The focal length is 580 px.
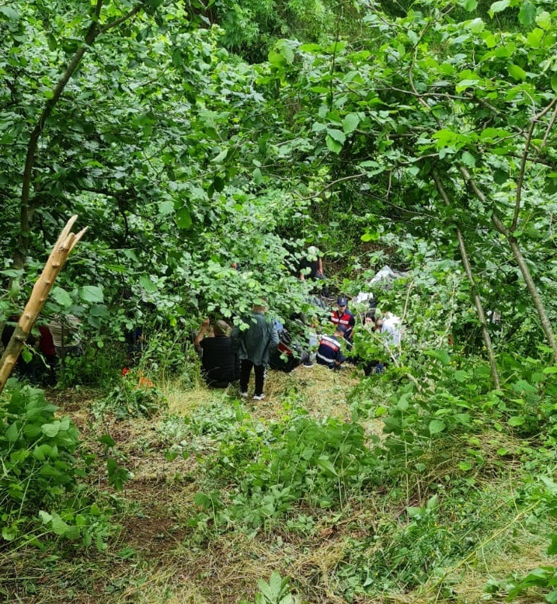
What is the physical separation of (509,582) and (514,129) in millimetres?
2791

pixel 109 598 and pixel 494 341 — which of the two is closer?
pixel 109 598

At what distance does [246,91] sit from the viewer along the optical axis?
4.32 meters

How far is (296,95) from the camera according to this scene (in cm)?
390

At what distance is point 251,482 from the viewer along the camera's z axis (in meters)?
4.86

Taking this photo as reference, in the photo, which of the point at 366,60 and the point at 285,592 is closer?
the point at 285,592

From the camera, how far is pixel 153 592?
12.0ft

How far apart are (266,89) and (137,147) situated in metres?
1.13

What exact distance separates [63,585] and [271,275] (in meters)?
4.76

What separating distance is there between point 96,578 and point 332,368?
8262 mm

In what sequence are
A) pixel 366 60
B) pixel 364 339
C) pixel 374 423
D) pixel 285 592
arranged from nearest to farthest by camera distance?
pixel 285 592, pixel 366 60, pixel 364 339, pixel 374 423

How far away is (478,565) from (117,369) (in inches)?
261

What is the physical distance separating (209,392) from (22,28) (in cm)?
622

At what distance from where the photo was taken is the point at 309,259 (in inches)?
295

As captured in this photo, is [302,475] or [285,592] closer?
[285,592]

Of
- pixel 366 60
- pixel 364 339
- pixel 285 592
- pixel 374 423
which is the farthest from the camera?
pixel 374 423

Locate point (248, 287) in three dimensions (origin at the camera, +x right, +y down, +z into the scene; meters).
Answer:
(-0.38, -0.18, 7.30)

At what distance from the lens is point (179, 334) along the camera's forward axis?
9086 millimetres

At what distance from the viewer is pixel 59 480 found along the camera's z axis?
3.90m

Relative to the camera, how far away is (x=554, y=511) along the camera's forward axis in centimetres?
249

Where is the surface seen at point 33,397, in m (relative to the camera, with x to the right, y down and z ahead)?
(-1.74, 0.68, 4.13)

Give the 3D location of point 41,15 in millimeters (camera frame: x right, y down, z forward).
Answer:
(-1806, -2188, 4457)

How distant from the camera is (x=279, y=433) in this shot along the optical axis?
5.58 m
